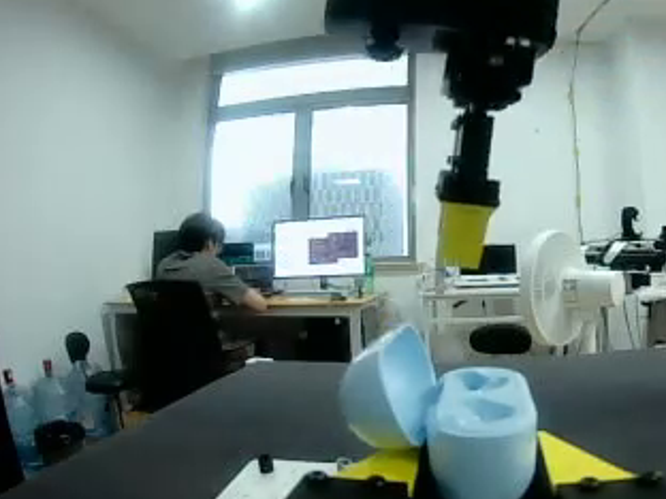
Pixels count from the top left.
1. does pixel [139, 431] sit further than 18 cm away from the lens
Yep.
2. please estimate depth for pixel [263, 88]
327 cm.
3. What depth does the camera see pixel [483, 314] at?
225 cm.
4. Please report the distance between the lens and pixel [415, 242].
282 cm.
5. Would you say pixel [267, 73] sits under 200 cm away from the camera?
Nope.
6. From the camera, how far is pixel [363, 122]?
303 cm.
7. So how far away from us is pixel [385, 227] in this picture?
294 cm.
